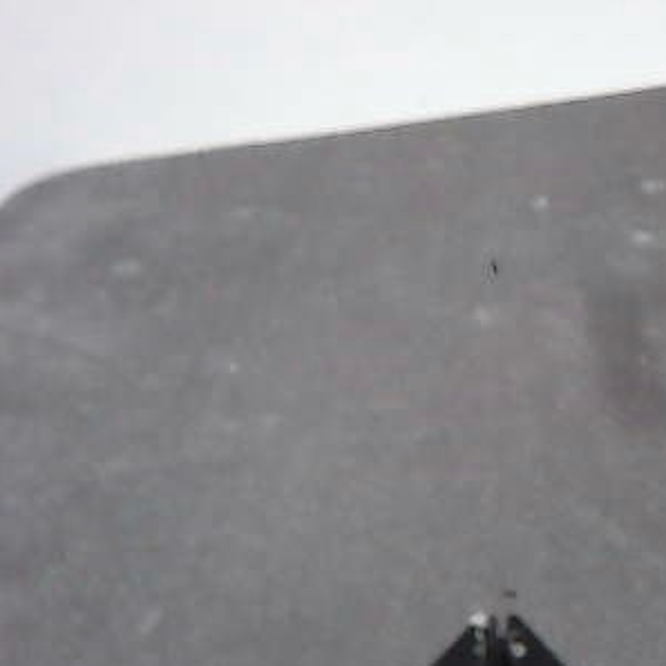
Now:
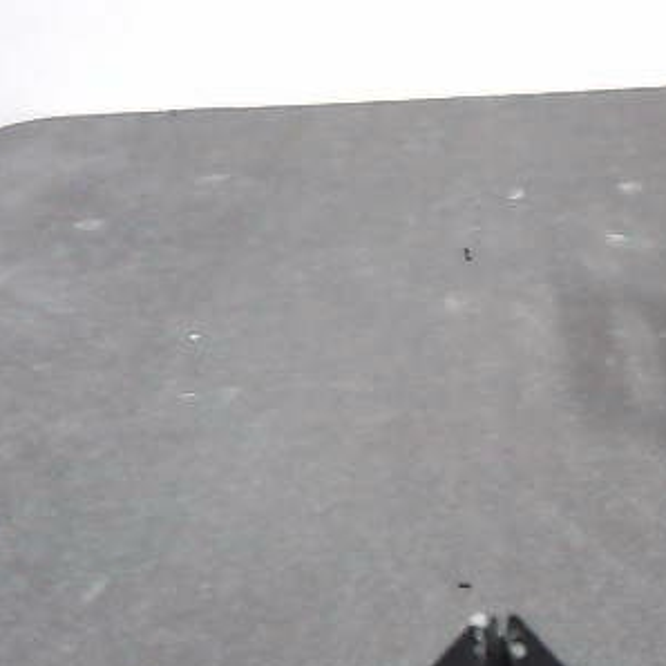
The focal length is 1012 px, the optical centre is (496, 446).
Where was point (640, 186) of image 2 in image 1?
[663, 184]
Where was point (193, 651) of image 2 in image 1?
out of view
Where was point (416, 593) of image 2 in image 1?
[462, 604]
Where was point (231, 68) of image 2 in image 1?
[253, 103]
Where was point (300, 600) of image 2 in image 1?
[349, 618]
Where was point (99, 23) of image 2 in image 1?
[124, 71]
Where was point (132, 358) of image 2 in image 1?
[174, 393]
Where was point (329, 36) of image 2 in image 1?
[347, 64]
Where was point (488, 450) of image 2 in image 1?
[525, 458]
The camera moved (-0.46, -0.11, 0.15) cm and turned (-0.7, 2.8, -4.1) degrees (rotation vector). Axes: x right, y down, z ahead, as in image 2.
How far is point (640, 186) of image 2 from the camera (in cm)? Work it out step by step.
Match in image 1: (663, 184)
Lens distortion: small
Corrected for the turn = (663, 184) rotated by (0.7, -2.8, 4.1) degrees = (632, 184)
Disparity in x = 632 - 640 = -8 px, too small to triangulate
Estimated depth ≈ 57.6 cm
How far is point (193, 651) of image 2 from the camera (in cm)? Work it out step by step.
Match in image 1: out of view, so can't triangulate
Estimated depth ≈ 29.5 cm
